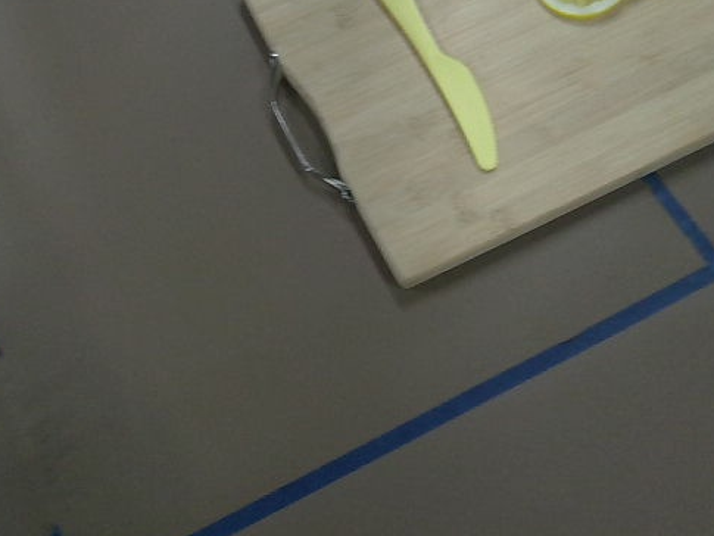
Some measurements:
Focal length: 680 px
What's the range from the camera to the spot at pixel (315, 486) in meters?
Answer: 0.368
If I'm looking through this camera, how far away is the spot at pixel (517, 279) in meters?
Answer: 0.396
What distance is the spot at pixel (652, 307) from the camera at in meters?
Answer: 0.388
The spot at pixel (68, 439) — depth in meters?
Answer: 0.382
